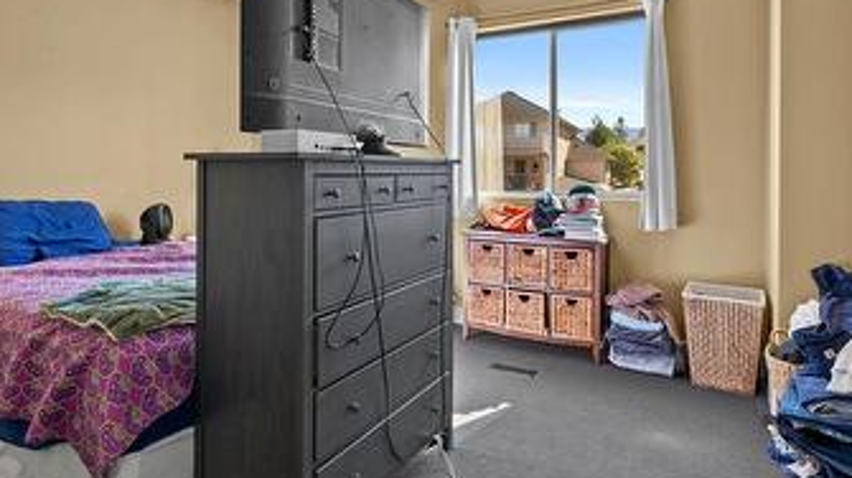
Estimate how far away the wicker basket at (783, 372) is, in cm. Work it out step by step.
Opposite edges: (774, 329), (778, 411)
Real size ≈ 36.7 cm
Size in pixels = √((778 - 774)² + (411 - 329)²) = 82 px
Focal length ≈ 560 px
Distance from the camera = focal length · real size / size in pixels = 560 · 36.7 / 82 = 250.6 cm
